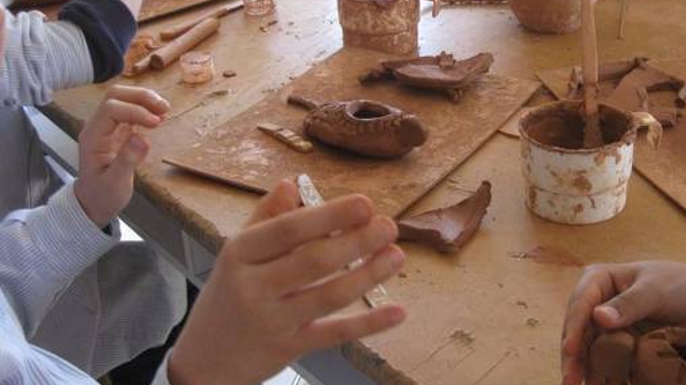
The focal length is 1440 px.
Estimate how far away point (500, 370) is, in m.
0.977
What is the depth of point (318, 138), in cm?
122.0
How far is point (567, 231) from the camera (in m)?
1.124
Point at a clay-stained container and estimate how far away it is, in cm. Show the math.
Location: (577, 165)
Opposite edges: (527, 201), (644, 112)
Span in the image = √((644 − 527)² + (201 − 112)²) = 147 px
Physical span ≈ 11.5 cm
Depth = focal length × physical span / span in the image = 1440 × 11.5 / 147 = 112.7 cm
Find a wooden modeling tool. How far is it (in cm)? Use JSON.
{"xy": [589, 65], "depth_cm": 116.3}
